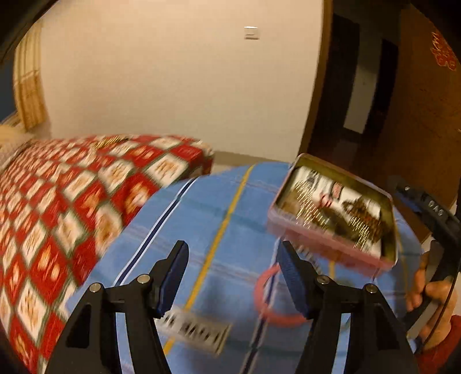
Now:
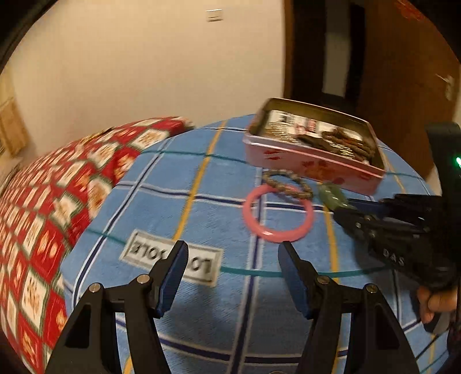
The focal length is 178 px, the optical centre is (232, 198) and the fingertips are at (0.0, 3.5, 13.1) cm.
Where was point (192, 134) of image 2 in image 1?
[213, 181]
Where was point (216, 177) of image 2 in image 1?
[233, 247]
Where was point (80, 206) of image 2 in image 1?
[86, 233]
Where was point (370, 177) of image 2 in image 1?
[379, 268]
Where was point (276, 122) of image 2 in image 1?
[302, 182]
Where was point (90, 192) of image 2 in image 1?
[97, 221]
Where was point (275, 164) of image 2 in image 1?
[293, 239]
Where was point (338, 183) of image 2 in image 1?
[349, 266]
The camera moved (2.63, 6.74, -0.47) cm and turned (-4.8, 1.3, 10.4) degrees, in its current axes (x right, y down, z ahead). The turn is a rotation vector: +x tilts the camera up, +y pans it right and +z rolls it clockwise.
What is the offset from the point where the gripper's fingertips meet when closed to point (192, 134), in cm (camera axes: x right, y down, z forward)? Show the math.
Match in image 1: (213, 181)
Lens distortion: too large to triangulate
Estimated depth ~ 28.9 cm
Right of the camera ~ -6.9 cm
Down from the camera ~ -11.2 cm
From the fingertips = (right, down, depth) - fingertips = (-6.9, -11.2, 28.9) - (0.0, 3.5, 13.1) = (-6.9, -14.7, 15.8) cm
Between the fingers? no
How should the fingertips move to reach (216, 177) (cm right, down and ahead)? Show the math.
Match in image 1: (233, 247)
Lens distortion: small
Corrected for the turn = (233, 247) rotated by (4.8, -1.3, -10.4) degrees = (236, 231)
Shift in y = 231 - 177 = 54 px
Pixels from centre = 231 - 198 = 33 px
Depth = (focal length * move down - pixels from centre * move ahead) / shift = (178 * 6.74 - 33 * (-0.47)) / 54 = (1199.72 - (-15.51)) / 54 = 1215.23 / 54 = 22.5 cm
Right of the camera = (x - centre x) * depth / focal length = (216 - 232) * 22.5 / 178 = -2.0 cm
Down from the camera = (y - centre y) * depth / focal length = (177 - 198) * 22.5 / 178 = -2.7 cm
From the fingertips = (right, down, depth) - fingertips = (-2.0, -2.7, 22.5) - (0.0, 3.5, 13.1) = (-2.0, -6.2, 9.4) cm
Between the fingers? no
